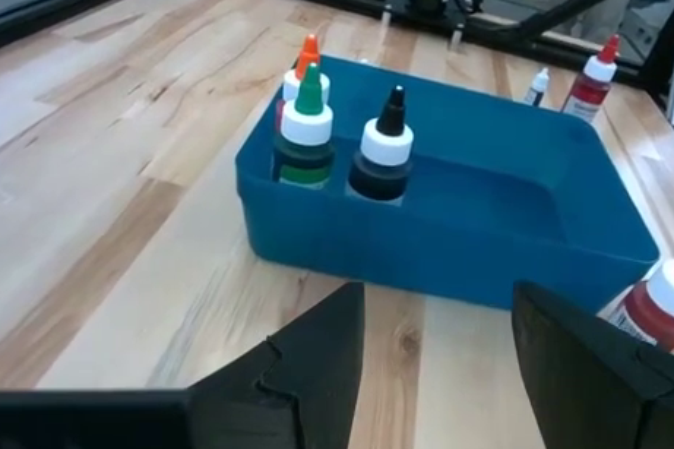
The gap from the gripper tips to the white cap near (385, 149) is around 6 inches.
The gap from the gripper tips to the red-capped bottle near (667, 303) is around 6 inches.
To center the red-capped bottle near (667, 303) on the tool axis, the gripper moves 4 inches right and 2 inches down.
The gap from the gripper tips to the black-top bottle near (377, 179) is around 6 inches.
